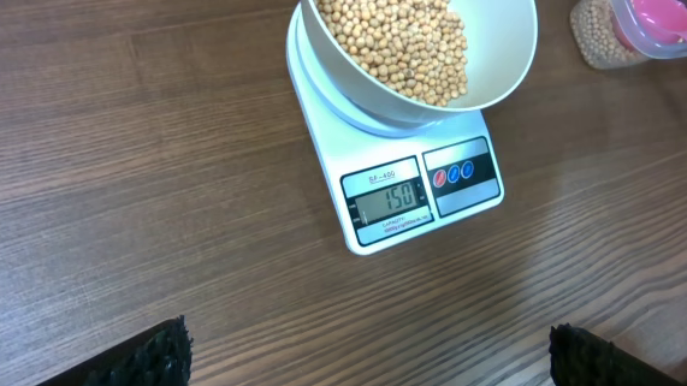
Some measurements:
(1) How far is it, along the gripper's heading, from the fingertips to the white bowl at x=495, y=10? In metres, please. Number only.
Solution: 0.264
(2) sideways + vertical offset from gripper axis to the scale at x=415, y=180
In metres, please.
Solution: right 0.028, down 0.047
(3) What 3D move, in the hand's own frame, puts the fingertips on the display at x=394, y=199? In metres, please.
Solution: right 0.010, down 0.057, forward 0.203
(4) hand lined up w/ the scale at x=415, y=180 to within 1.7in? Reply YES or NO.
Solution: NO
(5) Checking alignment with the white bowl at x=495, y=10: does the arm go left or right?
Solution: right
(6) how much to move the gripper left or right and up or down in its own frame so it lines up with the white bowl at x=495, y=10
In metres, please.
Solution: right 0.088, up 0.076
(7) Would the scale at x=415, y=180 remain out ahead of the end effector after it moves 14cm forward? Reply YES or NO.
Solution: YES
